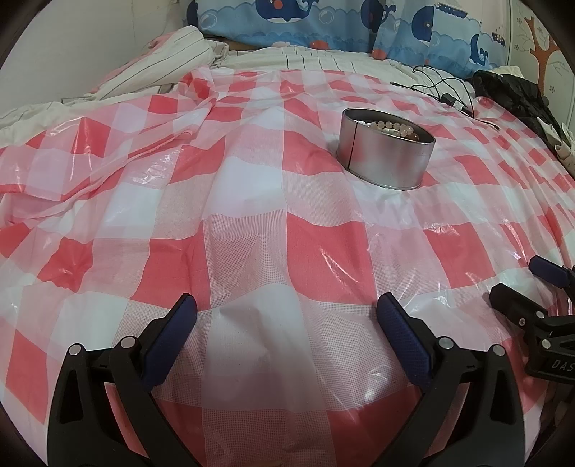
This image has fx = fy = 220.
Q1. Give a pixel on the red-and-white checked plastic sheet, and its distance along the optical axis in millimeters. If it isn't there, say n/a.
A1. <251, 200>, 137 mm

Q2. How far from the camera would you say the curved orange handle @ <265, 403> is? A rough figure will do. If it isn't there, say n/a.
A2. n/a

